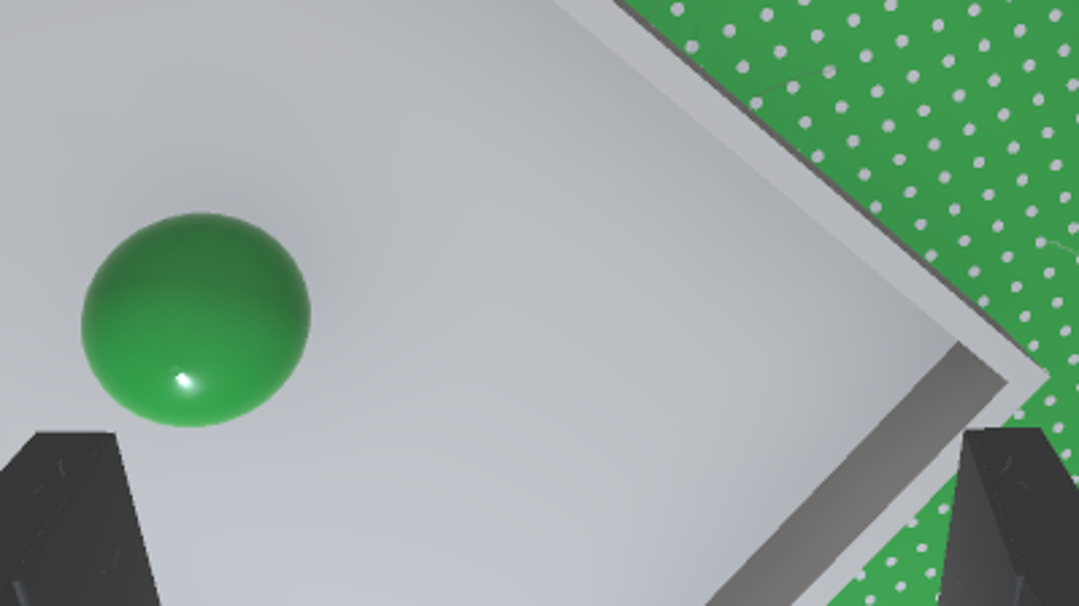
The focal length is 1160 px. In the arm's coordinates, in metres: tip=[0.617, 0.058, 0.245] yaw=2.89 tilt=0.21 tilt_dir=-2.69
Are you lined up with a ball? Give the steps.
Ball: at (196, 320)
Going straight down, the gripper lands at: (495, 85)
Offset right in the image ≈ -0.057 m
Offset up in the image ≈ -0.032 m
Image right, in the arm's axes = (cos(yaw), sin(yaw)) = (cos(2.89), sin(2.89)) = (-0.969, 0.249)
Image up, in the arm's axes = (-sin(yaw), cos(yaw)) = (-0.249, -0.969)
Move = offset right × image right + offset up × image up = -0.057 × (-0.969, 0.249) + (-0.032) × (-0.249, -0.969) = (0.063, 0.017) m
New position = tip + move = (0.617, 0.058) + (0.063, 0.017) = (0.680, 0.075) m
Distance to move = √(0.063² + 0.017²) = 0.065 m
Lined up (within 0.02 m)? 0.065 ≥ 0.02, so no
